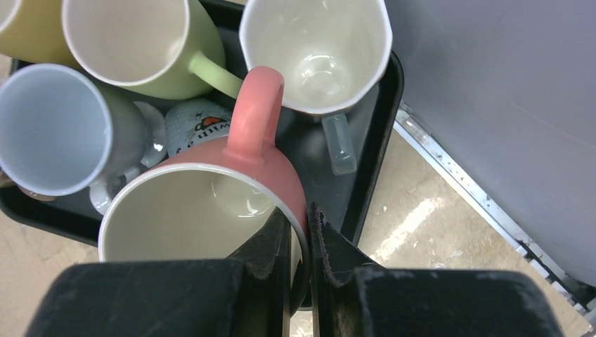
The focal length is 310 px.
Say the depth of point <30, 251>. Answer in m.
about 0.311 m
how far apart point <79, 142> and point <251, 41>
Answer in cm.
about 16.5 cm
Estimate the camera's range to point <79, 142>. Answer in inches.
about 9.2 in
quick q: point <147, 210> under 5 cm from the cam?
no
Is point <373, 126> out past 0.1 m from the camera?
yes
